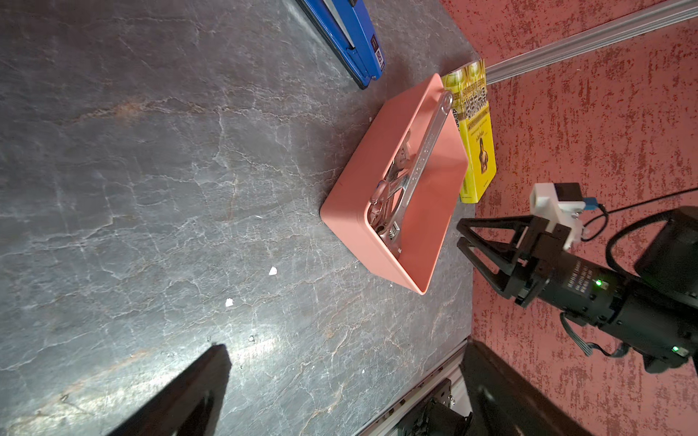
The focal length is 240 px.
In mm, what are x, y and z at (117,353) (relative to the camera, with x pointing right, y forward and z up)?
(-164, 175, -93)

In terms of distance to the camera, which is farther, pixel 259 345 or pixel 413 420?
pixel 413 420

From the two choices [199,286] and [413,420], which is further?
[413,420]

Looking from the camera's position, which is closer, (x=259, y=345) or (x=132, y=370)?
(x=132, y=370)

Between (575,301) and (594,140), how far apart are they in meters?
0.53

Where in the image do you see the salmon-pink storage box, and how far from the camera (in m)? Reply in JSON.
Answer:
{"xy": [350, 196], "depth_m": 0.268}

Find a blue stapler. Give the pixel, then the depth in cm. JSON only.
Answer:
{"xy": [348, 33], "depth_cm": 29.7}

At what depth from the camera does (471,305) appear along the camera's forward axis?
27.12 inches

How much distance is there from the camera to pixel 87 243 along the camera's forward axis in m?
0.16

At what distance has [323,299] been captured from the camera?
0.999 ft

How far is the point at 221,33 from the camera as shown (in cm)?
21.8

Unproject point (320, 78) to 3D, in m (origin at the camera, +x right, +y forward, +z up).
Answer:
(-0.032, 0.296, 0.156)

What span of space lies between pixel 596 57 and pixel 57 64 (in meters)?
0.91

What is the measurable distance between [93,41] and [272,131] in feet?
0.43

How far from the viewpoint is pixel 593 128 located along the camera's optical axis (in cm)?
56.8

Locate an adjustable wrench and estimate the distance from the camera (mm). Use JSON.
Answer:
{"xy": [422, 151], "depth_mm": 304}

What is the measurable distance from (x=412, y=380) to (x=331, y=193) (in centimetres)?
38.4

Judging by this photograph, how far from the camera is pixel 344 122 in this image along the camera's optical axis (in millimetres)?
325

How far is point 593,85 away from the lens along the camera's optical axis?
1.871ft

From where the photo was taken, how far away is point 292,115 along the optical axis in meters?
0.27
